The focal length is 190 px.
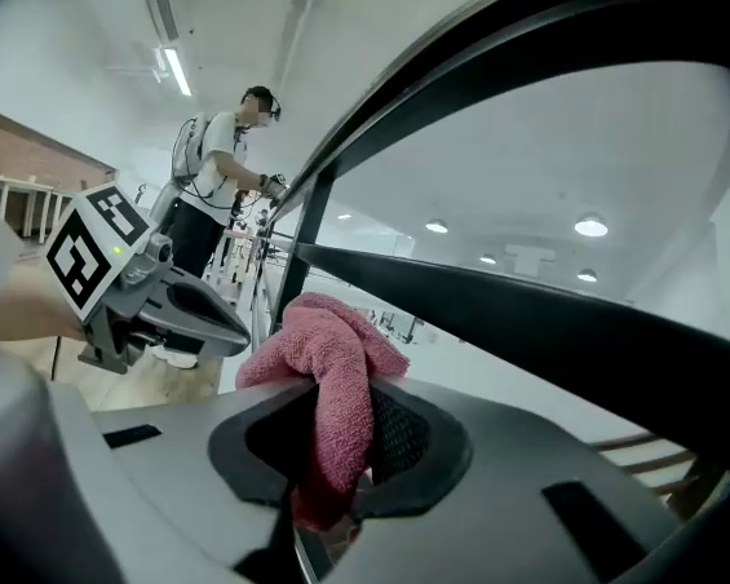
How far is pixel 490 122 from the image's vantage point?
258.4 cm

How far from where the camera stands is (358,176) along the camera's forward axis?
527.2cm

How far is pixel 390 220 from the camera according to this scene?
21.335 ft

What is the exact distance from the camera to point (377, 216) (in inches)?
246.02

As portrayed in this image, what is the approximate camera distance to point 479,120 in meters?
2.652

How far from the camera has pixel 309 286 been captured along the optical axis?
204.39 inches

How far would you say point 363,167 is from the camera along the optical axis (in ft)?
15.708
